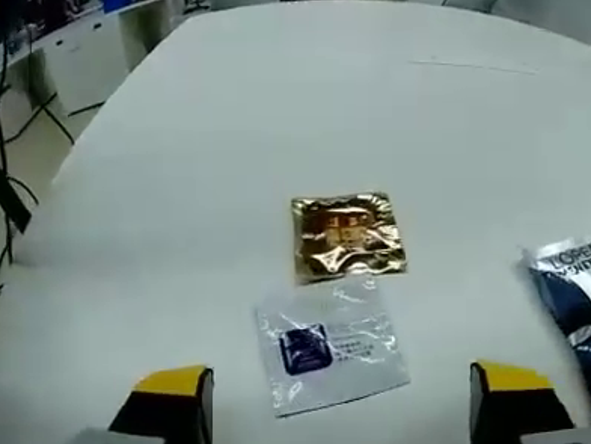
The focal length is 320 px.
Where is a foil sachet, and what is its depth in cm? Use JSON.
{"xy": [346, 234], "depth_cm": 19.5}
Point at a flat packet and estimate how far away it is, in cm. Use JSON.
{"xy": [327, 345], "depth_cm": 14.9}
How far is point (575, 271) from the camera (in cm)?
17.0
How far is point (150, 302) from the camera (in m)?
0.158
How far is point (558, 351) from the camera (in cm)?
13.9
